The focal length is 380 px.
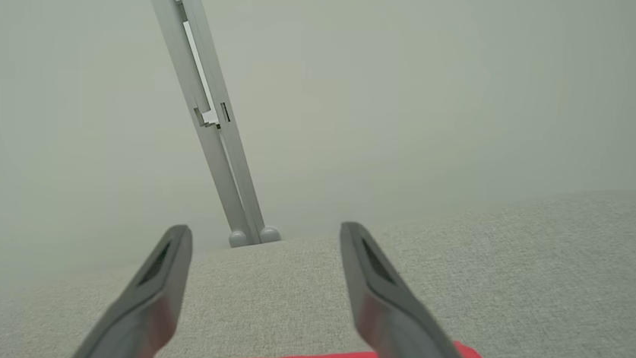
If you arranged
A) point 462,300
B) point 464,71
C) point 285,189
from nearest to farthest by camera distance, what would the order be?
point 462,300 < point 464,71 < point 285,189

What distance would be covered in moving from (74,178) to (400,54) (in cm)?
67.6

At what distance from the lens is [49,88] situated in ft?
2.152

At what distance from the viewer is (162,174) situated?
0.725 m

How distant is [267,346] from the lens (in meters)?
0.287

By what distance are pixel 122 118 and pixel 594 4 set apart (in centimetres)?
78.6

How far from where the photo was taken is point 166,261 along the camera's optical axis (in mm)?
87

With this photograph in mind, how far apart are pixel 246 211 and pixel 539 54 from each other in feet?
1.822

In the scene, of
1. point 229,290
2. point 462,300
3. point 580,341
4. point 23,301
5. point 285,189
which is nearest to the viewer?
point 580,341

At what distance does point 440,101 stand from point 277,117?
0.889ft

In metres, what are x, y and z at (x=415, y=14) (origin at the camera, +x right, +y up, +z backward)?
(0.146, 0.250, -0.623)

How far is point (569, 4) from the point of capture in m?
0.621

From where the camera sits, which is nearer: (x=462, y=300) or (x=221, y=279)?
(x=462, y=300)

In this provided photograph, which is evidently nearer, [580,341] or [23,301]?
[580,341]

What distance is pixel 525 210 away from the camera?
1.436ft

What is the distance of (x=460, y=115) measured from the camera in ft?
2.236

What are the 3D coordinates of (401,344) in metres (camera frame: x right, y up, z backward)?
(0.016, -0.033, -0.076)

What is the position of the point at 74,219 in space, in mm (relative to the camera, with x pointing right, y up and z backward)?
(-543, -88, -763)

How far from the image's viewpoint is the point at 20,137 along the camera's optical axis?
27.17 inches

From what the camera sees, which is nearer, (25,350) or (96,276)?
(25,350)

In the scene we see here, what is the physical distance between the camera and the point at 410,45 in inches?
25.18

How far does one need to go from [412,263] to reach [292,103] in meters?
0.392

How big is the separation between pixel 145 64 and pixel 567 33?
2.216 ft
